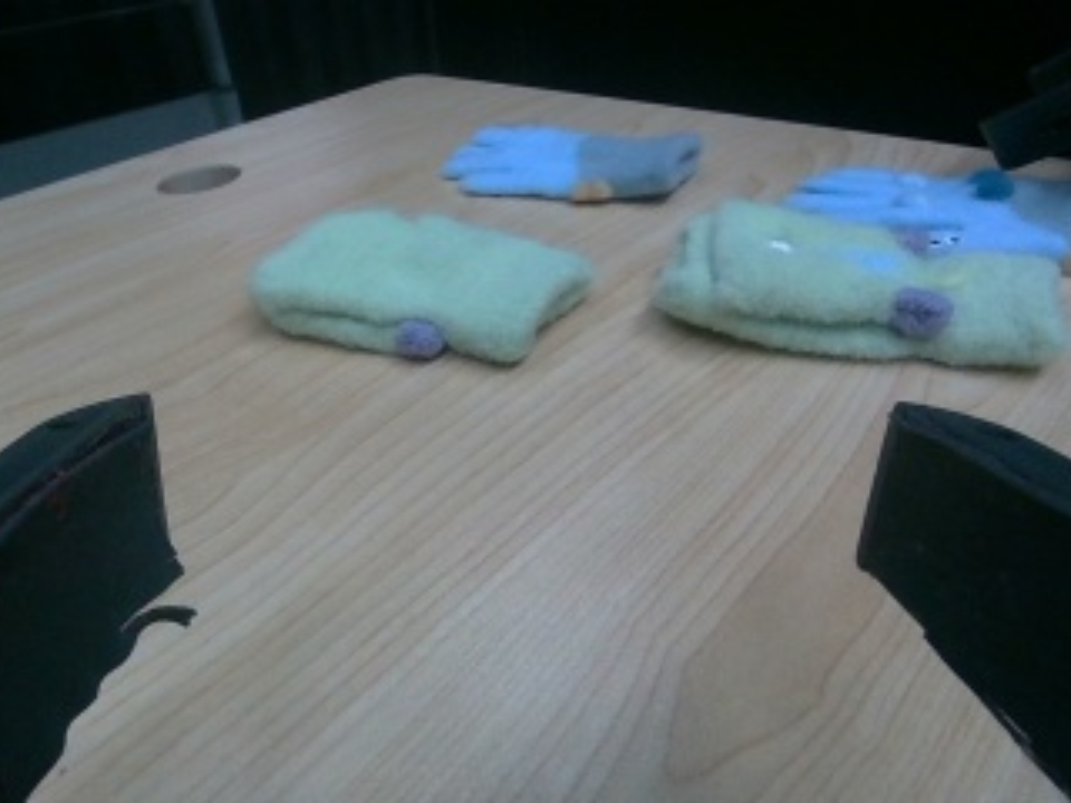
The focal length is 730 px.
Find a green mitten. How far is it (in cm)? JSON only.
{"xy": [801, 282], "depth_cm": 22.0}
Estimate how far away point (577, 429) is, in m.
0.21
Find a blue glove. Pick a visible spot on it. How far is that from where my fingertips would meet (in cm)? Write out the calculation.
Where the fingertips would meet: at (506, 450), depth ~ 11.4 cm
Blue glove: at (550, 162), depth ~ 36.8 cm
Ahead = object depth - fingertip depth = 36.8 - 11.4 = 25.4 cm
Right of the fingertips ~ 4.4 cm
Down from the fingertips ~ -12.9 cm
Straight-line distance = sqrt(ahead**2 + right**2 + down**2) = sqrt(25.4**2 + 4.4**2 + (-12.9)**2) = 28.8 cm
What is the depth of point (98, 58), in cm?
156.4
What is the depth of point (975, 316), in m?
0.21
